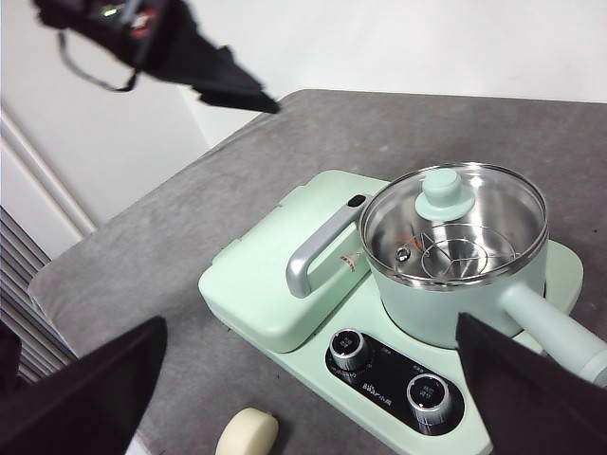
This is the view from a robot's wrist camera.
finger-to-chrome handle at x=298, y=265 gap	302 mm.
